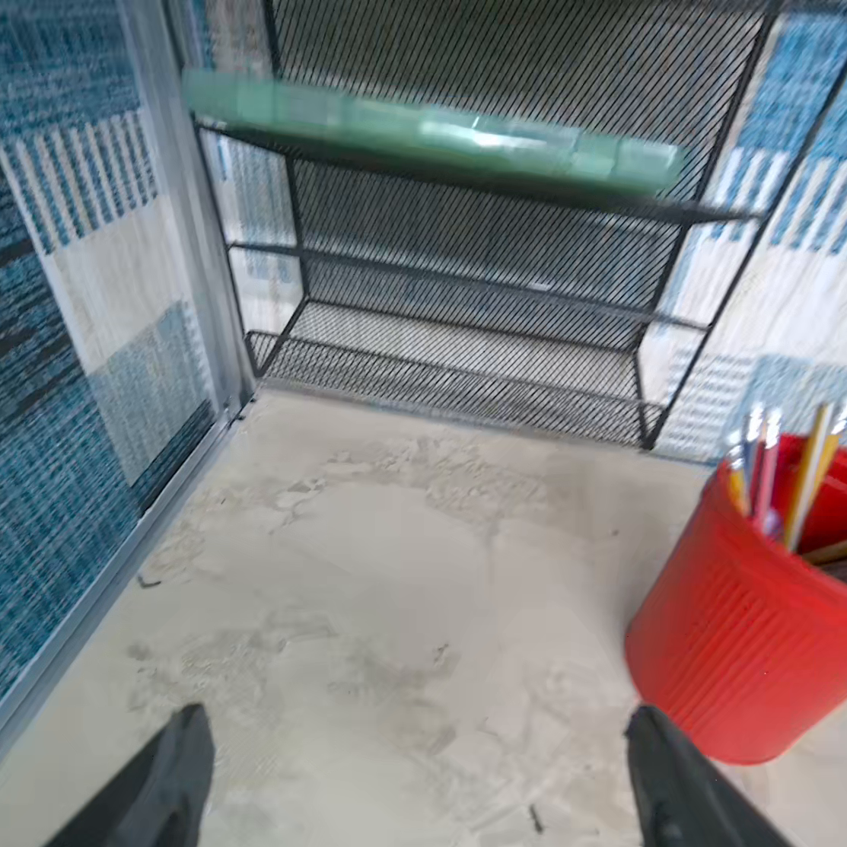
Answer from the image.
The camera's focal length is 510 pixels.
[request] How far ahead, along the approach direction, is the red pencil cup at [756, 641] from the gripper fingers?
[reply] 11cm
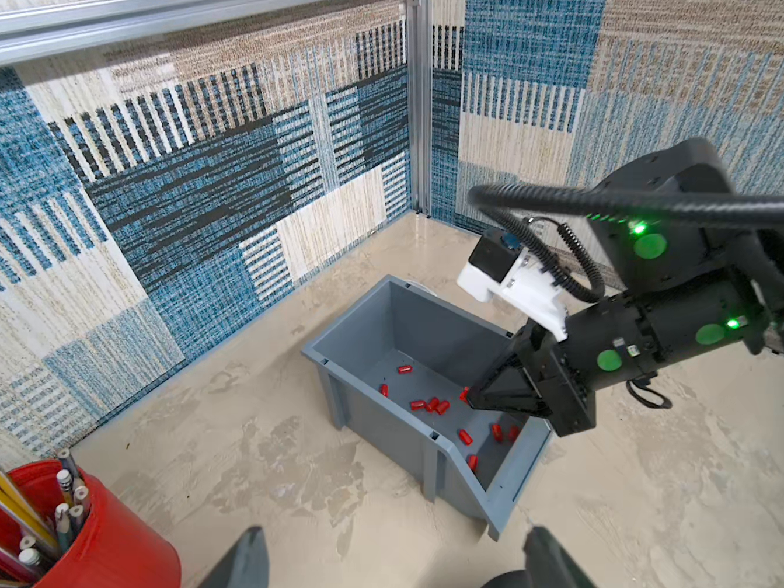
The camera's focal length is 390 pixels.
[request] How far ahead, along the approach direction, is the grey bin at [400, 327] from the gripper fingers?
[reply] 41cm
